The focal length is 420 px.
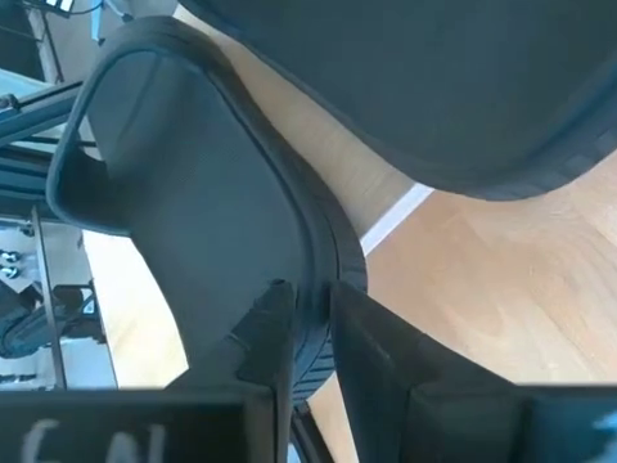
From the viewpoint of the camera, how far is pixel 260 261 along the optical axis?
0.481 ft

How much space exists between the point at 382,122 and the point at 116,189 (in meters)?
0.16

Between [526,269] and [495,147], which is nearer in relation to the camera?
[495,147]

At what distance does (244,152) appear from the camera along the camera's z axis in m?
0.15

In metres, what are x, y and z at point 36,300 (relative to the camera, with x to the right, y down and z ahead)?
(-0.334, 0.084, 0.481)

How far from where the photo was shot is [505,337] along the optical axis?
0.23m

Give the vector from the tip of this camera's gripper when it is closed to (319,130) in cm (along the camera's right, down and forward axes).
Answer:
(0.1, -5.5, 4.3)

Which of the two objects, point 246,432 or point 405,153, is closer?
point 246,432

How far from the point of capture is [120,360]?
10.05 inches

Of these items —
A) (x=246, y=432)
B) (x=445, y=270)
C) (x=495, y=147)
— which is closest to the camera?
(x=246, y=432)

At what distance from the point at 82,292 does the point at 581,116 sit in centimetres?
57.1

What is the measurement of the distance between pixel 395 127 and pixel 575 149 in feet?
0.14

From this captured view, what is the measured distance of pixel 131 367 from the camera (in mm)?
245

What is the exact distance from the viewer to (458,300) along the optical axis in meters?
0.25

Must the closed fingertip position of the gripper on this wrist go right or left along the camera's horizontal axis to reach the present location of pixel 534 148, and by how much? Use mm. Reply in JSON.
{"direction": "right", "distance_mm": 43}

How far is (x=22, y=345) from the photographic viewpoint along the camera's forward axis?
466mm

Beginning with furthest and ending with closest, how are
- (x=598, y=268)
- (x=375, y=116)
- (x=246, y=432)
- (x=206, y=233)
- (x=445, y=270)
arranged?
1. (x=445, y=270)
2. (x=598, y=268)
3. (x=206, y=233)
4. (x=375, y=116)
5. (x=246, y=432)

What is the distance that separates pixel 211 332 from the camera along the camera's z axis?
167 mm

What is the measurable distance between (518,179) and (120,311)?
0.25 metres

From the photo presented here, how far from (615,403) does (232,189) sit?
0.448ft

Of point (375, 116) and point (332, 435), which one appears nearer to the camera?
point (375, 116)

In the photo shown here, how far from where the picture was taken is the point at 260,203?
146 millimetres

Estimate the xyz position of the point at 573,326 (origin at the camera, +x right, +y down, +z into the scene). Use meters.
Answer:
(0.132, 0.047, 0.214)

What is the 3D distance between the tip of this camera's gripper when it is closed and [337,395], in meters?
0.22

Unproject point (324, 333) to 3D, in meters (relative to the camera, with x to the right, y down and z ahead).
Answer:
(0.004, 0.027, 0.112)

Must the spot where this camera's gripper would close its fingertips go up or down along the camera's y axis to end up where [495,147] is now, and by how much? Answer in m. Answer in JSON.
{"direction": "up", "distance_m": 0.036}

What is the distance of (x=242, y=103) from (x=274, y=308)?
0.10 meters
